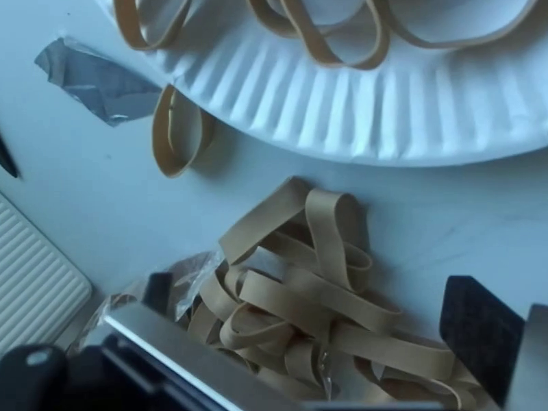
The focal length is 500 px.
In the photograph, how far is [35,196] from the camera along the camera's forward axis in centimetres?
33.1

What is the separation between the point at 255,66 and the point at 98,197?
0.504 ft

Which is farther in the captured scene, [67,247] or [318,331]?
[67,247]

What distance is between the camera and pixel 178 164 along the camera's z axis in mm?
236

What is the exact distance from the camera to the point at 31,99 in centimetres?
26.9

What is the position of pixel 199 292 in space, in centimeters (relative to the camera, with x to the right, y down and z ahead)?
(-3.7, 4.4, 24.8)

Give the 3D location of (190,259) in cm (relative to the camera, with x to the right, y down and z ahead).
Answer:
(-4.7, 3.0, 27.9)

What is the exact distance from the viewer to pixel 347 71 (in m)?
0.175

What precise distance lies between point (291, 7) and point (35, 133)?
0.194 meters

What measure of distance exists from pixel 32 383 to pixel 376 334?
171 millimetres

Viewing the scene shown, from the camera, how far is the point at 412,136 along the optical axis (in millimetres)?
176

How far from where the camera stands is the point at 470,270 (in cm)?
20.6

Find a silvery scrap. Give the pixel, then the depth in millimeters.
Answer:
(97, 82), 237 millimeters

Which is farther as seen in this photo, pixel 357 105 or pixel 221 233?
pixel 221 233

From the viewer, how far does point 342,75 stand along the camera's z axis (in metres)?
0.177

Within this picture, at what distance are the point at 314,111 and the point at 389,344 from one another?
112mm

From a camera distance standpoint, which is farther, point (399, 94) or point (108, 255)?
point (108, 255)

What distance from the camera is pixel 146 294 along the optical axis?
0.429ft
